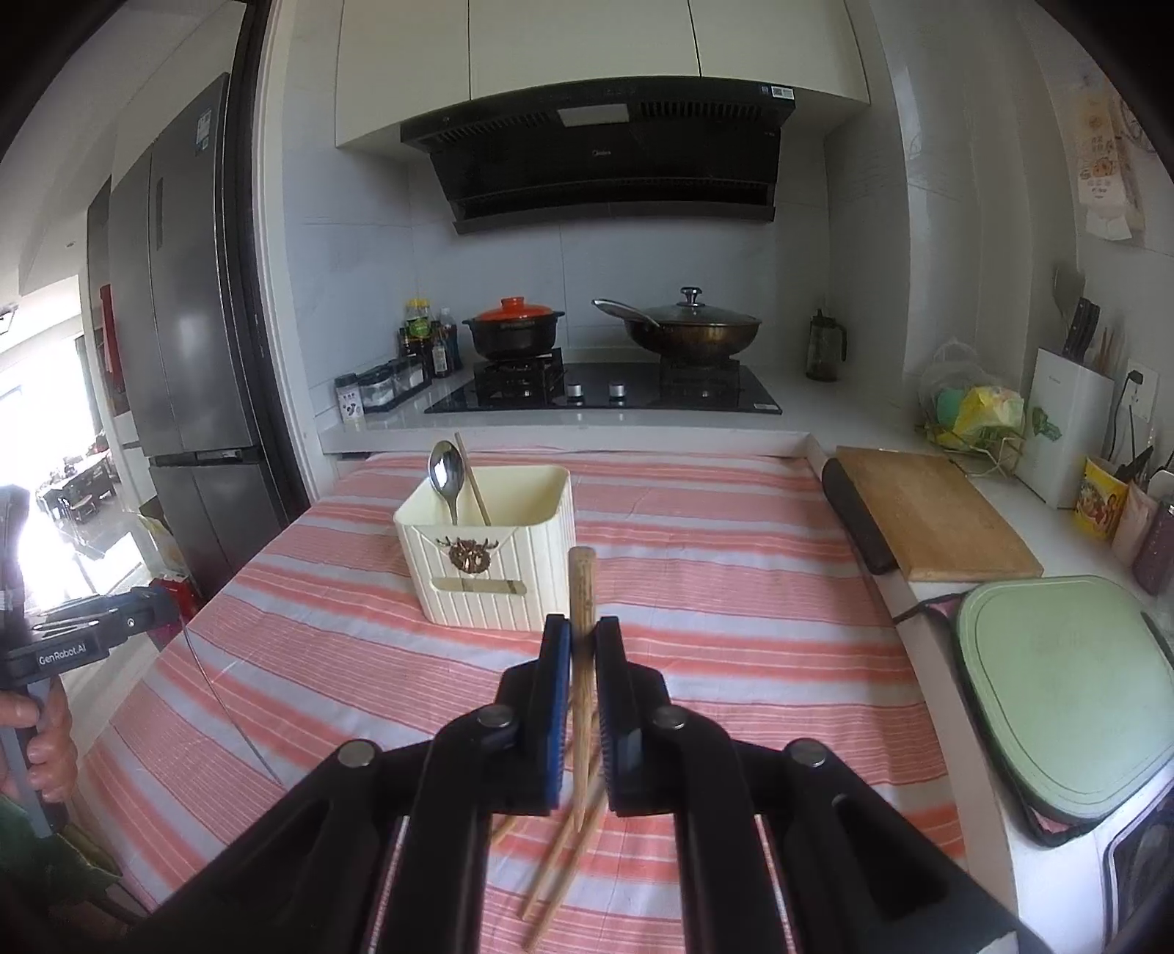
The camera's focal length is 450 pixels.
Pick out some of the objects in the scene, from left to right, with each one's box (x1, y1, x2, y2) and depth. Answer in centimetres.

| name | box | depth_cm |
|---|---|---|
| white storage box | [394, 465, 575, 632] | 40.5 |
| black range hood | [401, 76, 795, 233] | 81.5 |
| black gas stove | [426, 349, 781, 415] | 102.4 |
| silver spoon | [429, 440, 465, 526] | 48.6 |
| black pot | [464, 311, 565, 361] | 98.7 |
| black wok with lid | [593, 286, 761, 365] | 84.3 |
| black pot | [624, 318, 759, 366] | 86.9 |
| glass kettle | [806, 310, 847, 382] | 102.3 |
| wooden cutting board | [836, 448, 1043, 582] | 40.2 |

